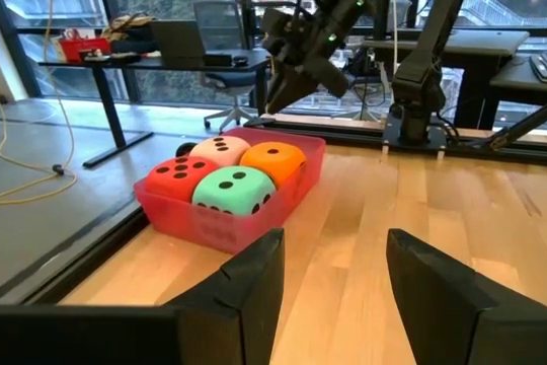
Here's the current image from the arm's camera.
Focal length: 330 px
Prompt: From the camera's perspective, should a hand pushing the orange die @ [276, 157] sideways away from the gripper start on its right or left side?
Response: Right

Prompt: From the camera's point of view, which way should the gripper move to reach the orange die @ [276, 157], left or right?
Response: Left

